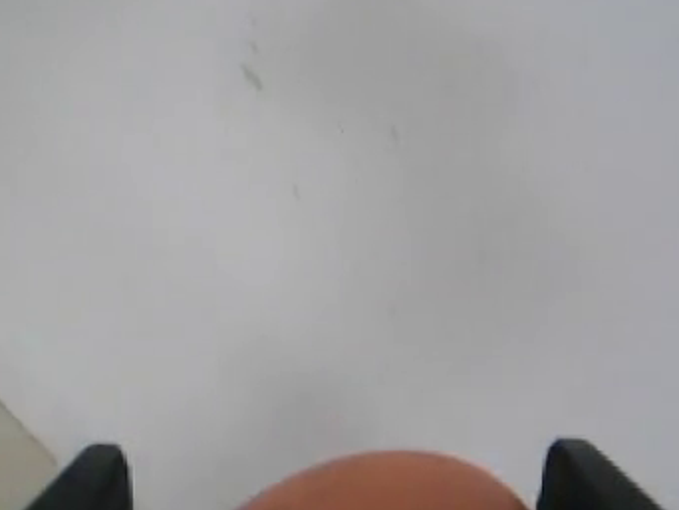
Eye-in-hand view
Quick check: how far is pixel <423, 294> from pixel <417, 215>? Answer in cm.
Around 4.2 cm

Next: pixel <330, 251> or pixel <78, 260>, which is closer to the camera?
Pixel <330, 251>

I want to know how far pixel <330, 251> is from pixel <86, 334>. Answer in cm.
Around 19.2 cm

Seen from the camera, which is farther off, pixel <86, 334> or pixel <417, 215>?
Pixel <86, 334>

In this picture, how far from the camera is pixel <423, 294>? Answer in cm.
Around 51.4 cm

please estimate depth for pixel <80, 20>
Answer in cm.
Around 58.5 cm

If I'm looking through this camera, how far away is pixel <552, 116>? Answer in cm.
Around 46.7 cm

